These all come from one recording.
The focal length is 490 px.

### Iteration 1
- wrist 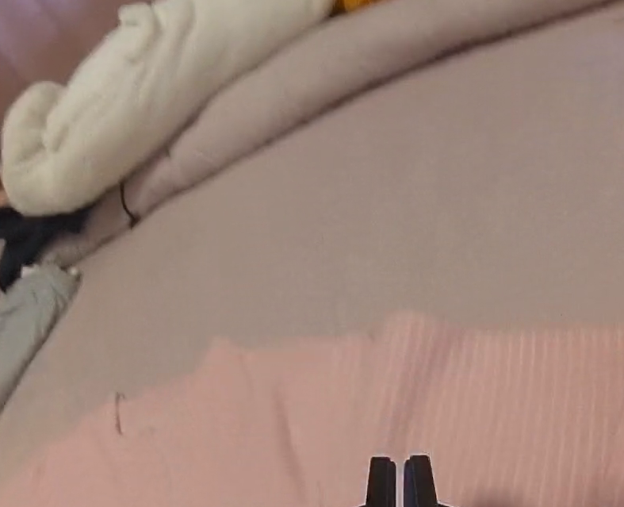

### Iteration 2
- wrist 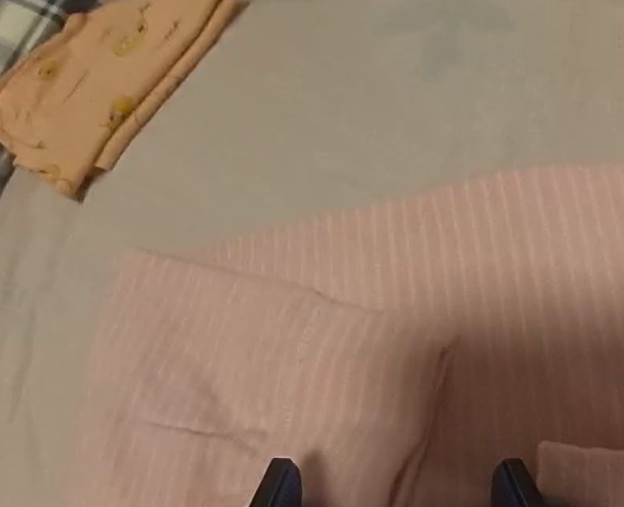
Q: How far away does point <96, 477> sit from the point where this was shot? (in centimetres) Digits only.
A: 15.0
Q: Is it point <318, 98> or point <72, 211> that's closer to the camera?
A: point <318, 98>
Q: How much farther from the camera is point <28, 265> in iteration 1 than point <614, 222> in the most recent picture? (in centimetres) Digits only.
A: 62.6
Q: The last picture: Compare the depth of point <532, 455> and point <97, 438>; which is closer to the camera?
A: point <532, 455>
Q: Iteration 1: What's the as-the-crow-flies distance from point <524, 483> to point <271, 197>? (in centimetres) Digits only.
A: 36.3
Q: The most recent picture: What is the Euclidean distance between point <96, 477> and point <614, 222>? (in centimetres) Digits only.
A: 19.3
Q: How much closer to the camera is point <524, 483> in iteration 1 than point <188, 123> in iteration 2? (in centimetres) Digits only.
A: 12.1
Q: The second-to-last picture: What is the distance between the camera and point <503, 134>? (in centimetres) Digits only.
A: 33.4
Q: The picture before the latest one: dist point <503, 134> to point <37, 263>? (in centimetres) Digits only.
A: 75.8
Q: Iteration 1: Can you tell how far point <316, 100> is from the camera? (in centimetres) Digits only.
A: 54.9
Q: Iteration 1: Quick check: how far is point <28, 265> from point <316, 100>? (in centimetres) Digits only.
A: 56.5
